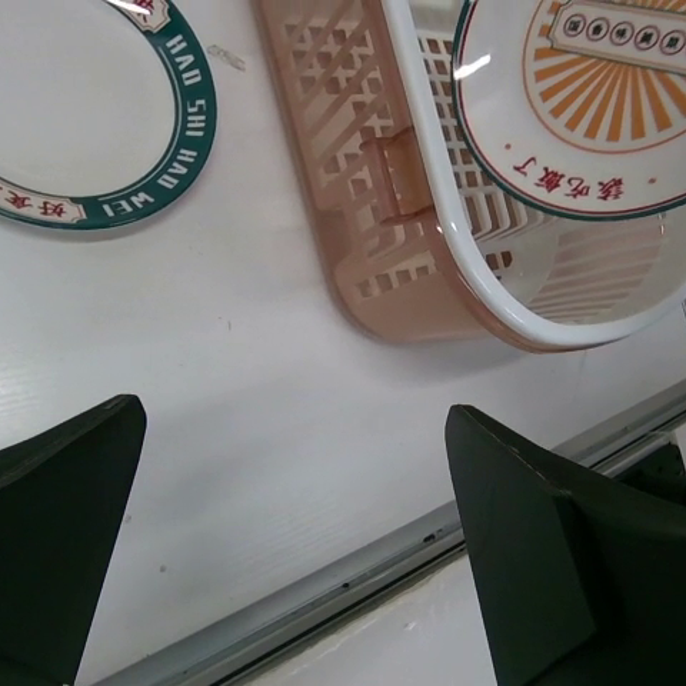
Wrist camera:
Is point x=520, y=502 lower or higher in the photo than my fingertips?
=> lower
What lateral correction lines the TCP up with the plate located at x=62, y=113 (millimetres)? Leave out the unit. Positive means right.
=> -154
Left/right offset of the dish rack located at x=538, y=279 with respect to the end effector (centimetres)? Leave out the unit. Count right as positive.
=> 21.3
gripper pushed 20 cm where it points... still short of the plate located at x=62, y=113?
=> yep
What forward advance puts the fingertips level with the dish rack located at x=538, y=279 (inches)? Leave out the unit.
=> 11.9
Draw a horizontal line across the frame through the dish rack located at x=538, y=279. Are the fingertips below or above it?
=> below
